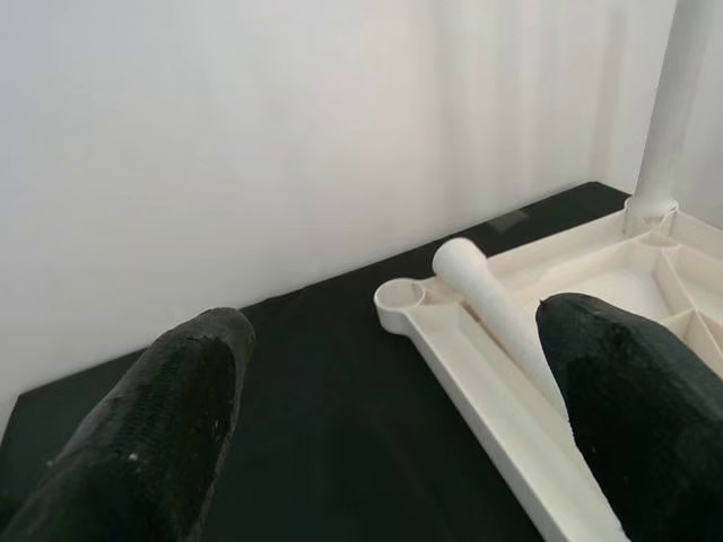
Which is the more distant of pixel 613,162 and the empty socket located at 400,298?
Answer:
Pixel 613,162.
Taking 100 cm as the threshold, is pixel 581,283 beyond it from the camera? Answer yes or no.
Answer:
No.
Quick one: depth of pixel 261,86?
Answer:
53.6 cm.
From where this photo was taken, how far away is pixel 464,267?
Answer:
53.2 cm.
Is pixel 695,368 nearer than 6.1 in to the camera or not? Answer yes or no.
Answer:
Yes.
